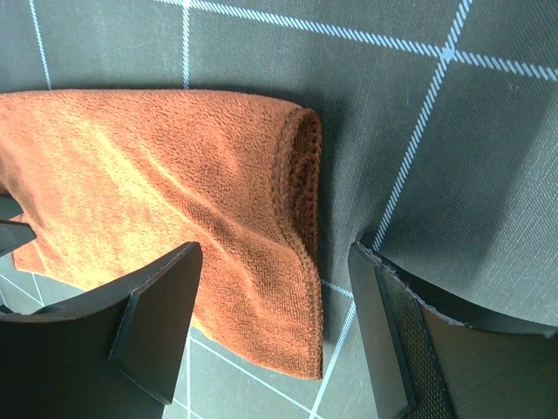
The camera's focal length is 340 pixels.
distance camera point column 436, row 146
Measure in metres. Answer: 0.117 metres
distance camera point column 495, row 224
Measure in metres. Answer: 0.119 metres
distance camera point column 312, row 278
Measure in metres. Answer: 0.154 metres
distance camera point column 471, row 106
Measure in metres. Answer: 0.108 metres
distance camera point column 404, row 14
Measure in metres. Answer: 0.106 metres
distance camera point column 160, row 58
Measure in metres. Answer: 0.158 metres
